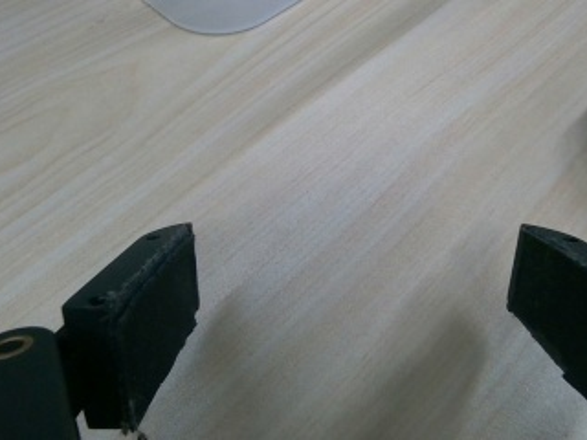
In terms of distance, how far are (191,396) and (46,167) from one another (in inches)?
3.68

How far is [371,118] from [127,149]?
8.7 centimetres

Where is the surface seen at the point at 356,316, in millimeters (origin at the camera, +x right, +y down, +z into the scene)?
(18, 27, 112)

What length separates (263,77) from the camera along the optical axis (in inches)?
6.13

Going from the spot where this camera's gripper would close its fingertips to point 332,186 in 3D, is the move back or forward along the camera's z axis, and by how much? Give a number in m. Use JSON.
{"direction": "forward", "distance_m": 0.019}

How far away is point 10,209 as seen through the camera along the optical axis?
13.4cm

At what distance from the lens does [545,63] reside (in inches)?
6.02

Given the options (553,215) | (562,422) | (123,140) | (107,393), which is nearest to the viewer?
(107,393)

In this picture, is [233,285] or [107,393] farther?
[233,285]

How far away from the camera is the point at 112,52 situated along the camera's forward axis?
0.166m

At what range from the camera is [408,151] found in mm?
136

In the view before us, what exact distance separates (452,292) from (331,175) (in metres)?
0.053

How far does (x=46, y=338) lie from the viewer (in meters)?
0.063

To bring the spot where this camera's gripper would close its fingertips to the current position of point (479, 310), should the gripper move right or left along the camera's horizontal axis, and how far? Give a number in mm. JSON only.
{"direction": "right", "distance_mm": 36}

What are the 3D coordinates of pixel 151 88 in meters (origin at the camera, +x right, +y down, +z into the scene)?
(-0.054, -0.050, 0.155)

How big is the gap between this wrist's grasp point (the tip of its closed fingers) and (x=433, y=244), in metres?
0.027

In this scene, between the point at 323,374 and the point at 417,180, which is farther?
the point at 417,180

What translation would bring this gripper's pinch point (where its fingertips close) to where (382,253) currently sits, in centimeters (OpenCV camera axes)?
(1.0, 0.3, 0.7)

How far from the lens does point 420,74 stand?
15.3cm

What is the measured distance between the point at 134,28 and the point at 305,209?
0.114 metres

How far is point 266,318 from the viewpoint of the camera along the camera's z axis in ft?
0.371

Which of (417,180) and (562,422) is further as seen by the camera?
(417,180)

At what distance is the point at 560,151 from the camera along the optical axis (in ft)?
0.437

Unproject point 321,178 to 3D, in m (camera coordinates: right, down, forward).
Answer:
(0.010, -0.014, 0.133)

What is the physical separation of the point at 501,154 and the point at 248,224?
0.090 m

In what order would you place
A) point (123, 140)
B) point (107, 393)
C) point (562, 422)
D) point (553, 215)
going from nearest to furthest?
point (107, 393) → point (562, 422) → point (553, 215) → point (123, 140)

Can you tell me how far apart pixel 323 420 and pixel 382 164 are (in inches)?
3.20
